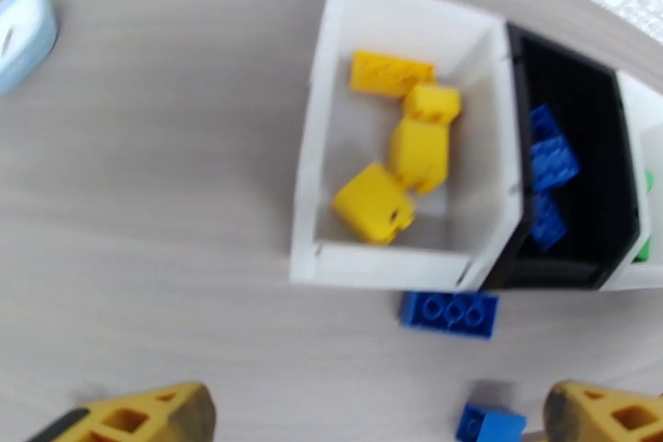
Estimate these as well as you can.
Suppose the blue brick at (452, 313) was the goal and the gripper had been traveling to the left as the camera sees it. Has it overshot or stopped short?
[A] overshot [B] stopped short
[A] overshot

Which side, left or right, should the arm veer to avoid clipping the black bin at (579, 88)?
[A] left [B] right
[A] left

